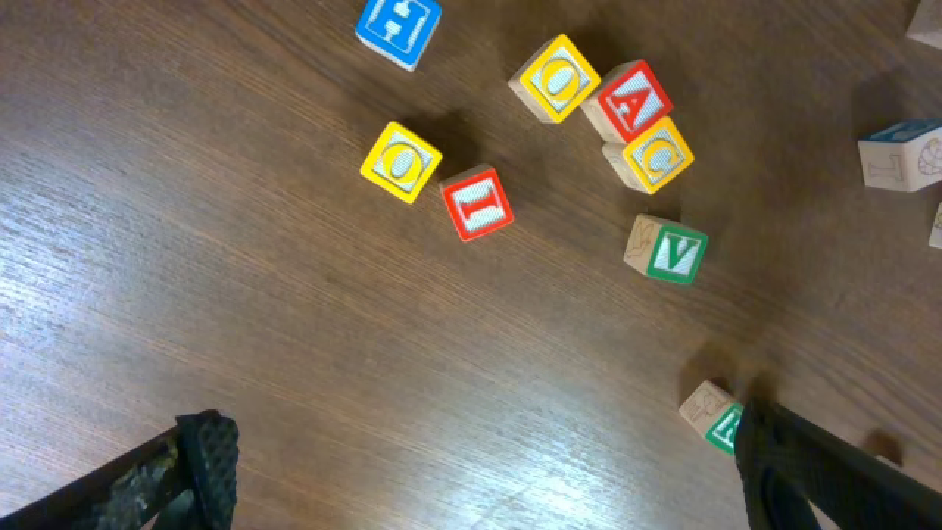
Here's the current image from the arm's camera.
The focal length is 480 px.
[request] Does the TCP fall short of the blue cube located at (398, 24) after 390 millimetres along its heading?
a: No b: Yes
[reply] a
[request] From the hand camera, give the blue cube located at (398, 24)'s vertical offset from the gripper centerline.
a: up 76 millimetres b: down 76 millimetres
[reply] a
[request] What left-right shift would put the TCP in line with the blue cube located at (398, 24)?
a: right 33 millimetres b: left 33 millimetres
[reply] b
